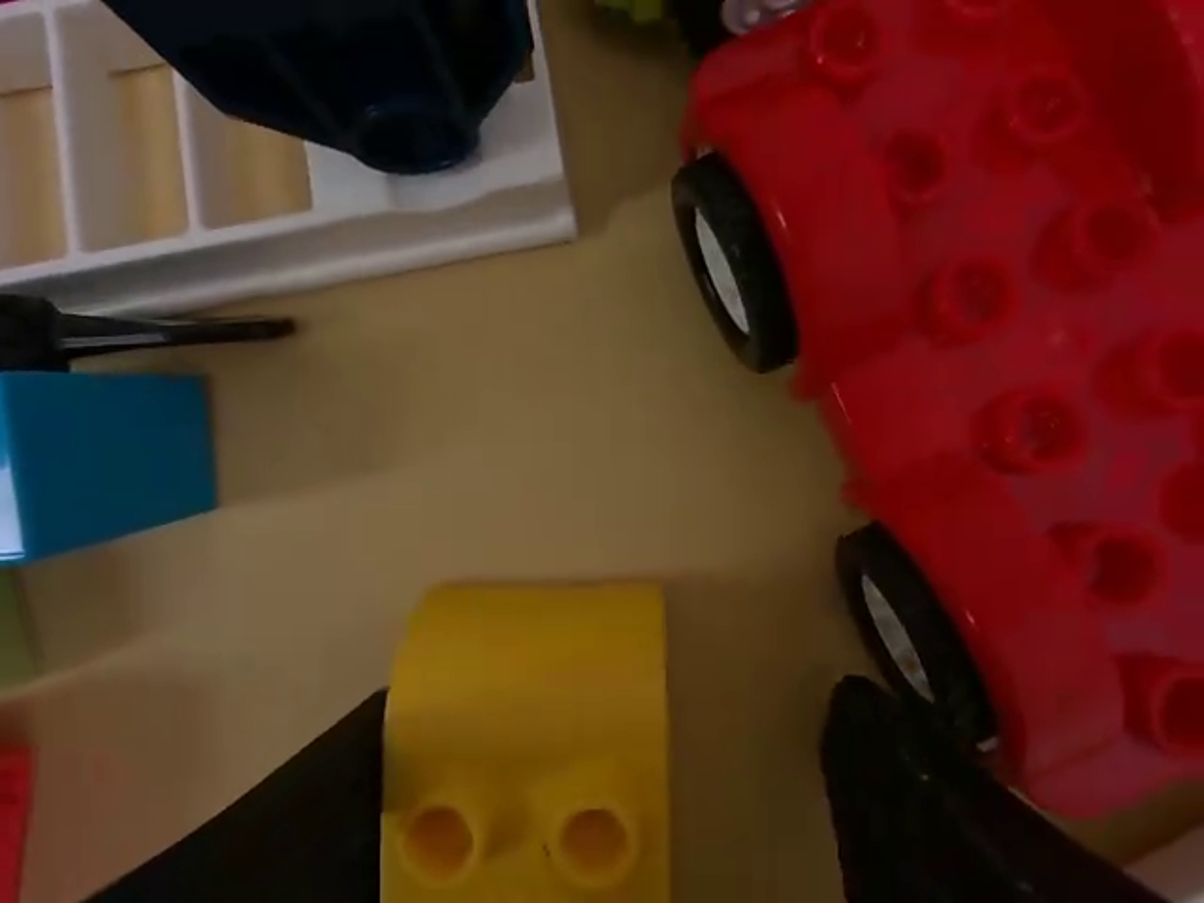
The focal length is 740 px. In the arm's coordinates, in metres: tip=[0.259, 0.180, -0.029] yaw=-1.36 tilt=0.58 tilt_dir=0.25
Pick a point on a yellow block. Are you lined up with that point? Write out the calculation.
Yellow block: at (531, 755)
Going straight down, the gripper lands at: (621, 725)
Offset right in the picture ≈ -0.009 m
Offset up in the picture ≈ 0.001 m
Picture right, in the arm's axes = (cos(yaw), sin(yaw)) = (cos(-1.36), sin(-1.36)) = (0.209, -0.978)
Picture up, in the arm's axes = (-sin(yaw), cos(yaw)) = (0.978, 0.209)
Move = offset right * picture right + offset up * picture up = -0.009 * (0.209, -0.978) + 0.001 * (0.978, 0.209) = (-0.001, 0.009) m
Target = tip + move = (0.259, 0.180) + (-0.001, 0.009) = (0.258, 0.189) m
Distance to move = sqrt((-0.001)^2 + 0.009^2) = 0.009 m
Lined up (within 0.02 m)? 0.009 < 0.02, so yes
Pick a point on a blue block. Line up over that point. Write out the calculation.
Blue block: at (113, 461)
Going straight down, the gripper lands at: (621, 725)
Offset right in the picture ≈ -0.059 m
Offset up in the picture ≈ 0.033 m
Picture right, in the arm's axes = (cos(yaw), sin(yaw)) = (cos(-1.36), sin(-1.36)) = (0.209, -0.978)
Picture up, in the arm's axes = (-sin(yaw), cos(yaw)) = (0.978, 0.209)
Move = offset right * picture right + offset up * picture up = -0.059 * (0.209, -0.978) + 0.033 * (0.978, 0.209) = (0.020, 0.065) m
Target = tip + move = (0.259, 0.180) + (0.020, 0.065) = (0.279, 0.245) m
Distance to move = sqrt(0.020^2 + 0.065^2) = 0.068 m
Lined up already (within 0.02 m)? 0.068 >= 0.02, so no
